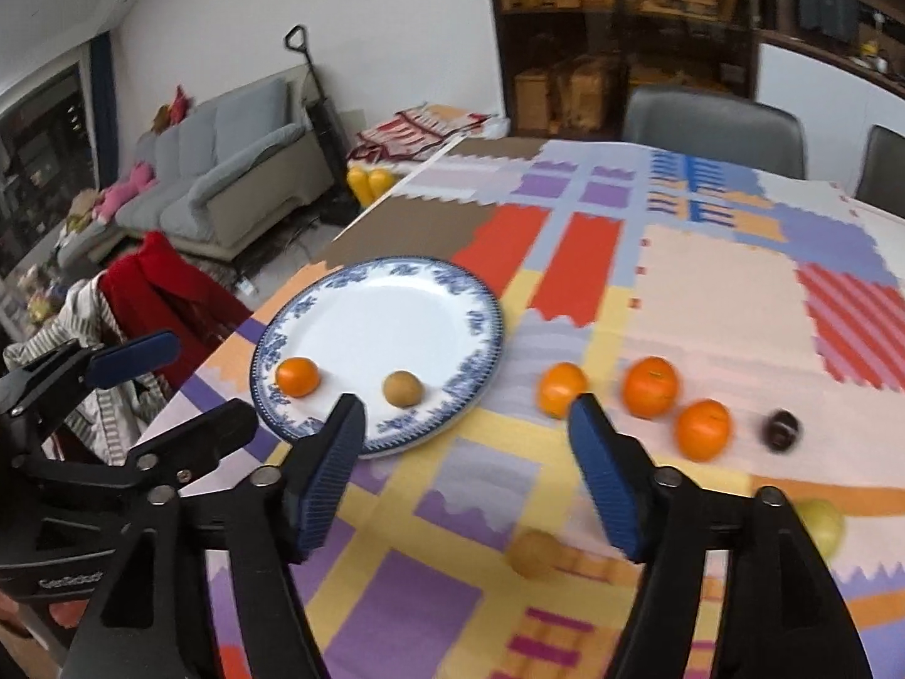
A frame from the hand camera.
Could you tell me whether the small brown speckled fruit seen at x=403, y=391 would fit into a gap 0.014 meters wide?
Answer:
No
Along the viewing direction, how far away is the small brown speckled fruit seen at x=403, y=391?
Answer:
Maybe 0.253 meters.
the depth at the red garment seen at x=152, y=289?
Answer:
Roughly 0.418 meters from the viewpoint.
